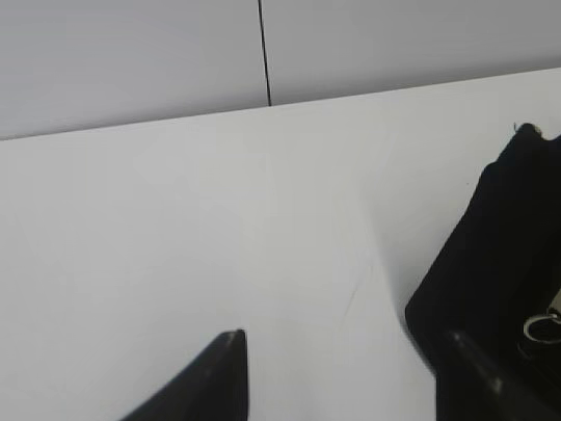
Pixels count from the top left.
**how far till the fingertips are even with the bag @ <536, 321>
A) 19.3 centimetres
B) 12.4 centimetres
C) 30.0 centimetres
D) 46.7 centimetres**
B

**For alignment with the bag @ <536, 321>, would you move the gripper left or right?
A) right
B) left**
A

